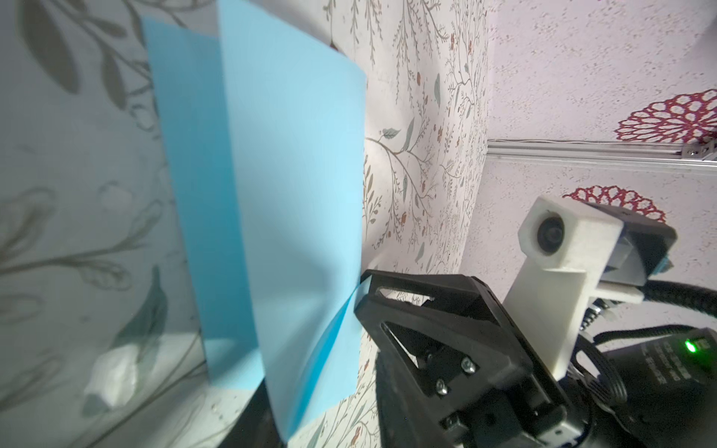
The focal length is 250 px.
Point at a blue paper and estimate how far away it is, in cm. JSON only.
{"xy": [185, 58], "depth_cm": 6.3}
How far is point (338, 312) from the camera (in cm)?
13.6
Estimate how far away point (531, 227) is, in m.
0.146
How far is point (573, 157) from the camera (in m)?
0.640
